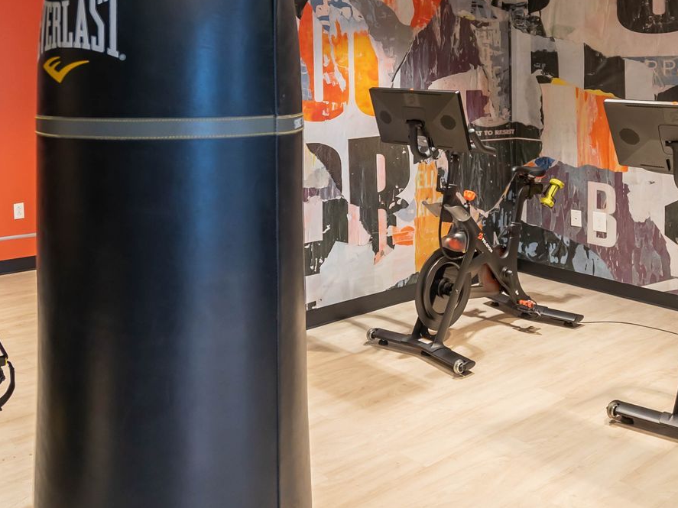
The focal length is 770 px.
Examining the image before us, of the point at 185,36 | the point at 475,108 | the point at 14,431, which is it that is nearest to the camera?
the point at 185,36

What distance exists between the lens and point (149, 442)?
903 mm

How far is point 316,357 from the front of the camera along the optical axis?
423 centimetres

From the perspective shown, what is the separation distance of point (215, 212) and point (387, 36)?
437 centimetres

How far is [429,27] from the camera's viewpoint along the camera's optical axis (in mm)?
5318

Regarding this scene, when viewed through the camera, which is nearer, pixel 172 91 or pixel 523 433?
pixel 172 91

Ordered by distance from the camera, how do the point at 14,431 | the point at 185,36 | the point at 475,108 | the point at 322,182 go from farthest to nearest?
the point at 475,108 → the point at 322,182 → the point at 14,431 → the point at 185,36

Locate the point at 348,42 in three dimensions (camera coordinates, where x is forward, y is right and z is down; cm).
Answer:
(479, 5, -133)

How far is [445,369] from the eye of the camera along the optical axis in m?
4.14

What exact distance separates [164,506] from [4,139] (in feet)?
18.1

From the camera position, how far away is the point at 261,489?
0.96 m

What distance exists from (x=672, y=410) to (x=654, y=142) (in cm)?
125

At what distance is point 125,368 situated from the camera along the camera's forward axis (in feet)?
2.96

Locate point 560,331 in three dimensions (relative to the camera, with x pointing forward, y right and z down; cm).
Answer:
(484, 134, 47)

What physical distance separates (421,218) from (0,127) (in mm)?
3278

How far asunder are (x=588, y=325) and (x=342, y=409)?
6.80 ft

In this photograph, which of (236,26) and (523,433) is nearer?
(236,26)

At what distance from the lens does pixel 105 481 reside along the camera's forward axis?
0.92m

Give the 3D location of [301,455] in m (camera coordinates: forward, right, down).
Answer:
(1.05, -0.05, 0.27)

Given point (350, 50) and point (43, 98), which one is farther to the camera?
point (350, 50)

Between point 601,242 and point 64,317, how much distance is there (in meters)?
5.26

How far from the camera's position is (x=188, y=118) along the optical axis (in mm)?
880

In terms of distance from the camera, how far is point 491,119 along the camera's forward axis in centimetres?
592
